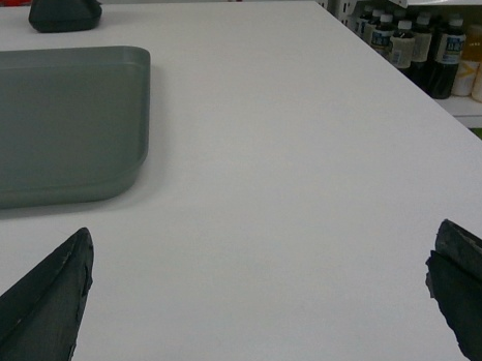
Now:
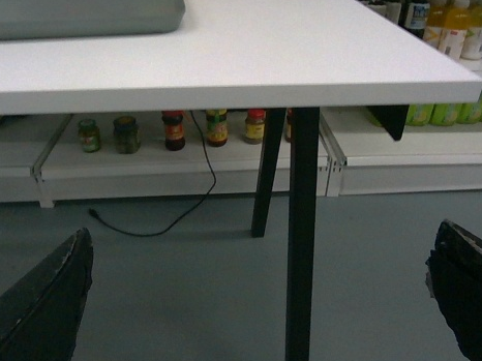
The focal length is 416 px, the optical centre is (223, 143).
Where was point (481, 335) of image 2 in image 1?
on the gripper
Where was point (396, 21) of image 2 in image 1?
[426, 56]
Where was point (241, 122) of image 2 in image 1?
hidden
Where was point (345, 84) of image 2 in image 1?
hidden
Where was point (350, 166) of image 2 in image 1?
hidden
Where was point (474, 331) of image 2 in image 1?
on the gripper
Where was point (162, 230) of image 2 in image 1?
hidden
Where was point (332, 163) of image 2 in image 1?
hidden
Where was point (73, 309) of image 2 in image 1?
on the gripper
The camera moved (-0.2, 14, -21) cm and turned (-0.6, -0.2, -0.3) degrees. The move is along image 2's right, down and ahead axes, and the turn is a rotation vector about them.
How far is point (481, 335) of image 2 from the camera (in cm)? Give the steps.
Same point in image 1: it moves with the camera, so can't triangulate
Estimated depth ≈ 8.2 cm
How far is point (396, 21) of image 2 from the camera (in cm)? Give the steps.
Same point in image 1: (426, 56)
Lens distortion: small
Without the rotation = (426, 56) rotated by (0.6, 0.2, 0.3) degrees = (429, 52)
Parallax in x = 429 - 396 = 33 px
Pixels from centre = 429 - 223 = 206 px
Depth = (focal length * move right - pixels from centre * move ahead) / parallax = (416 * (-0.2) - 206 * (-21)) / 33 = (-83.2 - (-4326)) / 33 = 4242.8 / 33 = 128.6 cm
